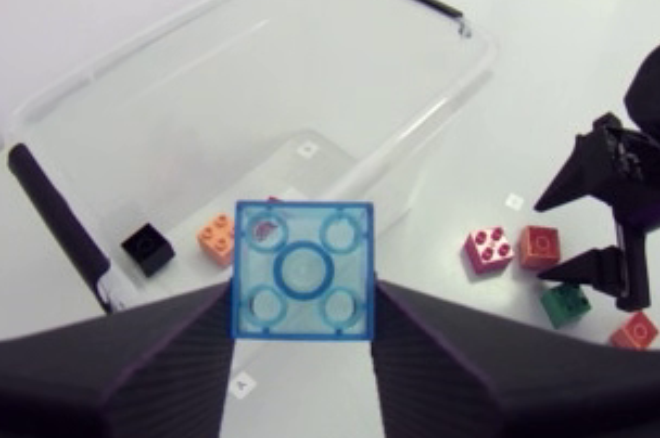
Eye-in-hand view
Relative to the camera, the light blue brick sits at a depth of 4.2 inches.
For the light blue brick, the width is 1.2 inches.
